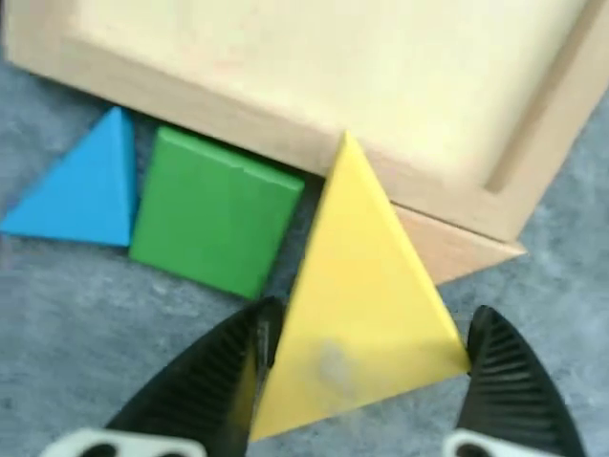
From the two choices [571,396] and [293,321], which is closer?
[293,321]

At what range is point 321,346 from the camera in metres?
0.102

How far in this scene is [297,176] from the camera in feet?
0.352

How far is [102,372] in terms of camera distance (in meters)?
0.138

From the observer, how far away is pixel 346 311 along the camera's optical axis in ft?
0.323

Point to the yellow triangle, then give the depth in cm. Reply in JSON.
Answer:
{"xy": [358, 305], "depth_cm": 9.8}

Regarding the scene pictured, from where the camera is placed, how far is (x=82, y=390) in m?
0.141

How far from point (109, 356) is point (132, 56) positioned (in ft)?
0.295

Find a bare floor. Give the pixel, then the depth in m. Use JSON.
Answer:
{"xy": [219, 362], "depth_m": 0.095}

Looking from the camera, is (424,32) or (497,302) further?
(497,302)

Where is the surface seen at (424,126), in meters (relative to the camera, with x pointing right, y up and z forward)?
(0.028, 0.024, 0.099)

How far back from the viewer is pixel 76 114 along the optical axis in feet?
0.347

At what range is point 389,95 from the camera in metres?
0.097

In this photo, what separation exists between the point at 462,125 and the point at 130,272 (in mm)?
96

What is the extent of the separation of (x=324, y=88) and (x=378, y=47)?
1.4cm

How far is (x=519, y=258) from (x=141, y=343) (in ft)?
0.366

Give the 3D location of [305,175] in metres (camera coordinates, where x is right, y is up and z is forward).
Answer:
(0.000, 0.013, 0.109)

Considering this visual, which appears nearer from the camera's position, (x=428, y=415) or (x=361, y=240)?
(x=361, y=240)

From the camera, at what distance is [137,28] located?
0.092 meters
